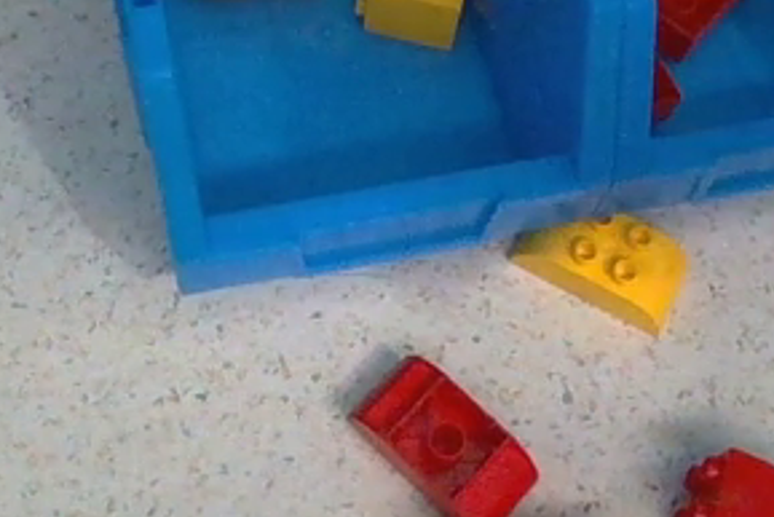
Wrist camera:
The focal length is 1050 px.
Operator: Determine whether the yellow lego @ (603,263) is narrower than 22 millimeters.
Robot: no
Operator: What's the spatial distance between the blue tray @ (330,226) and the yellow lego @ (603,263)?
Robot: 110 millimeters
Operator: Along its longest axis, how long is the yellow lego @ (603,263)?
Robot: 55 millimeters
